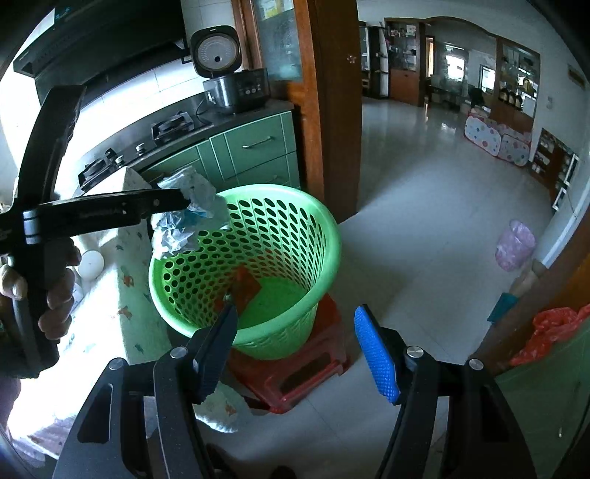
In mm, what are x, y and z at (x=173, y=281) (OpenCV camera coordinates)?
(-186, 47, 316)

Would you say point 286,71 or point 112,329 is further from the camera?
point 286,71

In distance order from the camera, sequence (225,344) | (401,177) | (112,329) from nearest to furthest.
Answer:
(225,344) < (112,329) < (401,177)

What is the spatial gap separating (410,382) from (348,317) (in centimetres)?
97.8

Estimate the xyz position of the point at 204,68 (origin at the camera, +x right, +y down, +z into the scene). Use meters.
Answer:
(-0.438, -0.895, 0.785)

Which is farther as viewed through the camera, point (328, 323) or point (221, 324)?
point (328, 323)

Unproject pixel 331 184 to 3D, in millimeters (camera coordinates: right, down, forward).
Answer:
(196, -345, 1148)

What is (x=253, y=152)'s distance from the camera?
924 millimetres

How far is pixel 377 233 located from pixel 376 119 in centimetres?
248.3

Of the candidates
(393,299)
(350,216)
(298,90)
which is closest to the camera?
(298,90)

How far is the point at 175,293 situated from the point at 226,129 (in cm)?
74.3

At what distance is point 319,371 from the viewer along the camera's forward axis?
64.6 cm

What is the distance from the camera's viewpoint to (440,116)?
3.097 m

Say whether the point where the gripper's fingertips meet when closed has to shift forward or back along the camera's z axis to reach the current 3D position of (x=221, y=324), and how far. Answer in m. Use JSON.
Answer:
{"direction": "back", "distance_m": 0.039}

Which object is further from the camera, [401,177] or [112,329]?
[401,177]

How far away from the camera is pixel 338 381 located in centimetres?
78.6

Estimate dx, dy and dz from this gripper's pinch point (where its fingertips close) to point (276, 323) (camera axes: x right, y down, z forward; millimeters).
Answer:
(-18, 34, 82)

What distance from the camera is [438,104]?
3.680 m

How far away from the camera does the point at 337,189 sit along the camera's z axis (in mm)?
1194

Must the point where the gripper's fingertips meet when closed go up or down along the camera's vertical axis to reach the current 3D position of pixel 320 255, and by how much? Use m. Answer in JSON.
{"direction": "up", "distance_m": 0.030}

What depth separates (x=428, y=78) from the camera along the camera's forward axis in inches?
126.94

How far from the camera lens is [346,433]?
2.091 ft

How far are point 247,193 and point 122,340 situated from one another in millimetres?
297

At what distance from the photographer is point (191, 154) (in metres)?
0.774

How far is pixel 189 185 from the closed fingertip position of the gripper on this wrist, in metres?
0.135

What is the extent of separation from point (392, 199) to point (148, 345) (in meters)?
1.637

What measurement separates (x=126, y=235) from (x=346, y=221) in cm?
123.2
